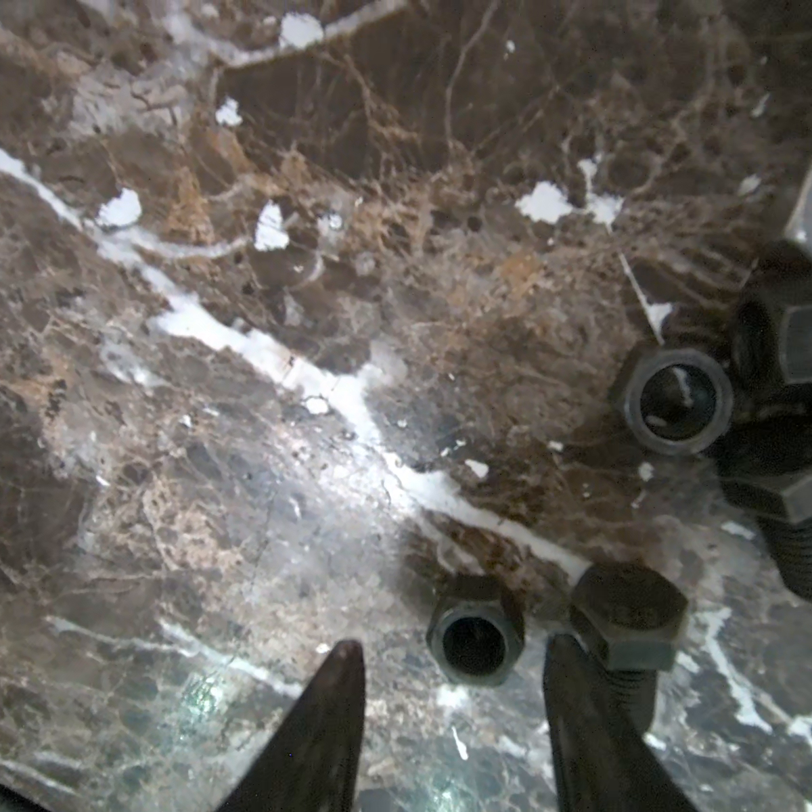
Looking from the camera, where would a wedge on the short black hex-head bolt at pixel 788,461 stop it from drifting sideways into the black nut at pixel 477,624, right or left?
Left.

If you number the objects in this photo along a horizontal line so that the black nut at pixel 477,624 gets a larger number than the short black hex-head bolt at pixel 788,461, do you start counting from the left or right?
Right.

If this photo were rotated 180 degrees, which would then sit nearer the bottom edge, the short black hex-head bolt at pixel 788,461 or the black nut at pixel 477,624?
The short black hex-head bolt.

